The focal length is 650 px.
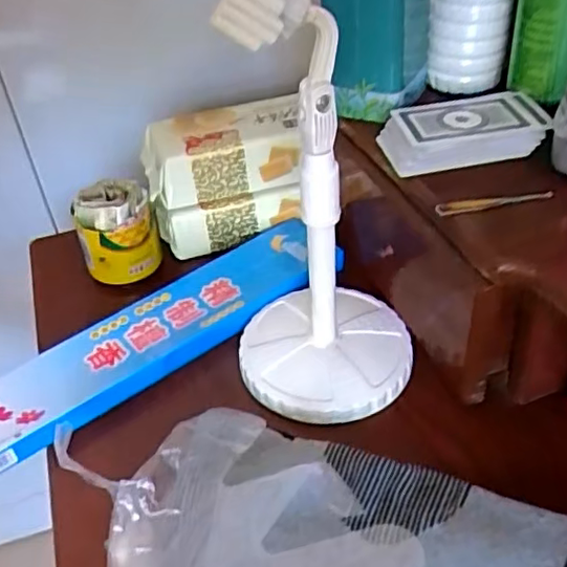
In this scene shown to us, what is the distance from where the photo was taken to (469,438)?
17.85 inches

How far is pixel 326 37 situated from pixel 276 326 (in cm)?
23.2

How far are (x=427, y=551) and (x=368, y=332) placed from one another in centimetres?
16.6

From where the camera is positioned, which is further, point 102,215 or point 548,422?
point 102,215

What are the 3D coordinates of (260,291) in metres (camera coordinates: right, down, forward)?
(-0.018, 0.007, 0.521)

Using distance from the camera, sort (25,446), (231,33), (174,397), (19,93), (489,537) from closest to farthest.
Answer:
(231,33) → (489,537) → (25,446) → (174,397) → (19,93)

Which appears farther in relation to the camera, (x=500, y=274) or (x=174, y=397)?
(x=174, y=397)

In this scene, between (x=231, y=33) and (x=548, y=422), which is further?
(x=548, y=422)

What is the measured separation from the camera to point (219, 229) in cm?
57.0

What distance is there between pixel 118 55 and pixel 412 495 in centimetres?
80.1

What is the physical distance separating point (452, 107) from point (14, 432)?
0.36 m

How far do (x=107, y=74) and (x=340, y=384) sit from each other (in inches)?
29.94

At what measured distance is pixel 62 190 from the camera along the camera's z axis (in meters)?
1.27

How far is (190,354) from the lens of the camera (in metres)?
0.49

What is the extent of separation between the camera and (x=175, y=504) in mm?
368

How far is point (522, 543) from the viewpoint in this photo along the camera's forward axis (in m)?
0.35

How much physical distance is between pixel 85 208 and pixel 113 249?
4.0 cm

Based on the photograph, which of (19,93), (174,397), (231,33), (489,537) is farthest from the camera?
(19,93)

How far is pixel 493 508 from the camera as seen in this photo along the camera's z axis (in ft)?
1.21

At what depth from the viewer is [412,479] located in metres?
0.39

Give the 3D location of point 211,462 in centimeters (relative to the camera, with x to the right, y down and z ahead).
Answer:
(-4.2, 10.4, 38.3)

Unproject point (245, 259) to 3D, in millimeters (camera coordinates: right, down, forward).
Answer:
(-32, -21, 555)

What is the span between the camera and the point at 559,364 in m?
0.41
